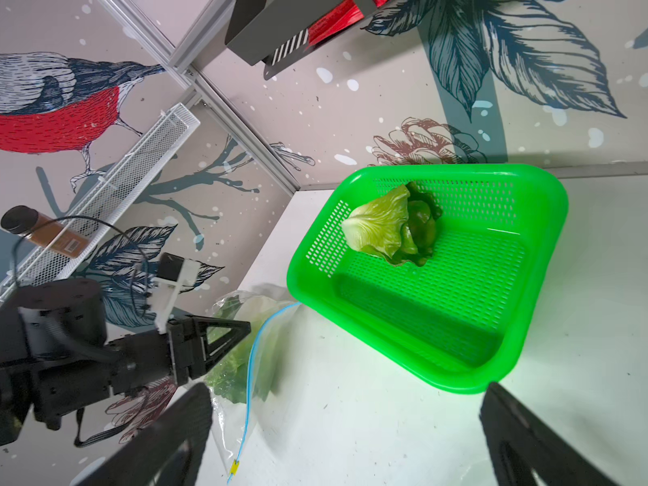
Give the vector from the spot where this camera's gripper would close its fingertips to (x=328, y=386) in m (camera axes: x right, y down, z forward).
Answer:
(0.001, 0.166, 0.347)

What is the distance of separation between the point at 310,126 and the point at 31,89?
1.737 ft

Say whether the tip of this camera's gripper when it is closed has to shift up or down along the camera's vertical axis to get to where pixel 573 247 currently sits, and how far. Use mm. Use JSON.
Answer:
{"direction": "up", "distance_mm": 45}

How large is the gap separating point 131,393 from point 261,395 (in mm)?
243

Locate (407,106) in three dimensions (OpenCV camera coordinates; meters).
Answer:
(0.157, -0.236, 0.492)

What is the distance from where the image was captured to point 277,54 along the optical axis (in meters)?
0.340

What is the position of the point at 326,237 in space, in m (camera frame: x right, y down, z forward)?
(0.008, -0.010, 0.538)

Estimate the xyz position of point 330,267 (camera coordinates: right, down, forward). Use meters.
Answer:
(0.016, 0.046, 0.546)

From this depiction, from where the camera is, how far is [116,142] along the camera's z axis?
2.094 ft

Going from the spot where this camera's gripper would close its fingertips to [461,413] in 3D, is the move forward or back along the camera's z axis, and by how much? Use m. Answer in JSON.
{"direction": "forward", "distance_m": 0.217}

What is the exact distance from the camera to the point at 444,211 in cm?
44.3

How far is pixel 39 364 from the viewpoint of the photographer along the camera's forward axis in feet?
0.882

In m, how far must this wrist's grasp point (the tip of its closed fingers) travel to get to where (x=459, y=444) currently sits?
0.299

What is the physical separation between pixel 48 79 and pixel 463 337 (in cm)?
85.0

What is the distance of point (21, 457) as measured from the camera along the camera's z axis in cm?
59.2

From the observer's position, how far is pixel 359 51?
460 millimetres

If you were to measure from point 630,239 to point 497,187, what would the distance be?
0.152 meters

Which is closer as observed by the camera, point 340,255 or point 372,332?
point 372,332

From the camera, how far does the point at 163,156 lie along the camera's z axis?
0.623 meters

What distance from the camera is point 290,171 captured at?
0.879 metres

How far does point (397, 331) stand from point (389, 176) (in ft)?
0.808

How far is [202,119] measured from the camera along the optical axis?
0.744 m

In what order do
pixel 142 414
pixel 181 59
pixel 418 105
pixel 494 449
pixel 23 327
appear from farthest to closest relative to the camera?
pixel 142 414, pixel 181 59, pixel 418 105, pixel 23 327, pixel 494 449

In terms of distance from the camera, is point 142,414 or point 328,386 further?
point 142,414

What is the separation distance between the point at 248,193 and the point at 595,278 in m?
0.793

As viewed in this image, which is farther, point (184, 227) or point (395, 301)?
point (184, 227)

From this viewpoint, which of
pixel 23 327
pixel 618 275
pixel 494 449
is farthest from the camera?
pixel 618 275
